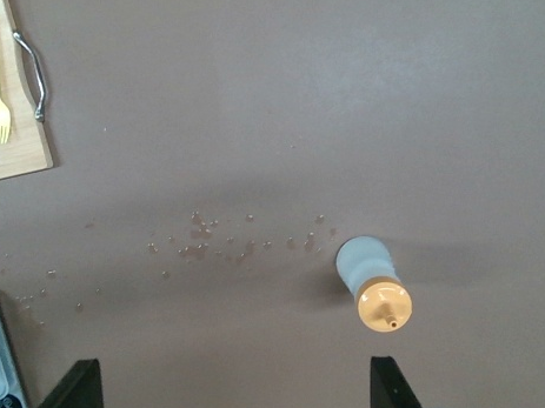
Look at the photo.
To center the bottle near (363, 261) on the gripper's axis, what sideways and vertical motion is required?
Right 124 millimeters and down 55 millimeters
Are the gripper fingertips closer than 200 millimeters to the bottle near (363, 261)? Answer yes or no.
No
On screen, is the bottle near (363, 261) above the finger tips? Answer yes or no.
Yes
